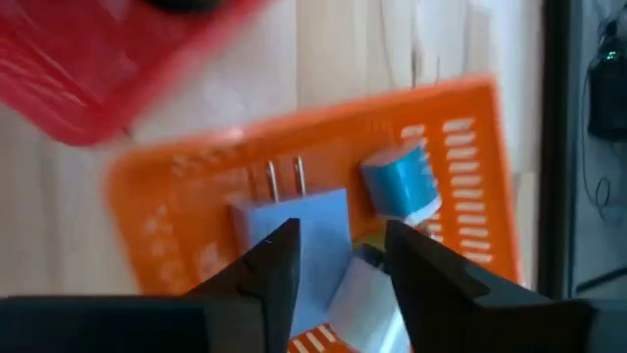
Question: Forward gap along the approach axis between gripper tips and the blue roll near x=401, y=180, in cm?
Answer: 4.6 cm

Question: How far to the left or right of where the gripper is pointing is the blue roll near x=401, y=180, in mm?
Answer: 31 mm right

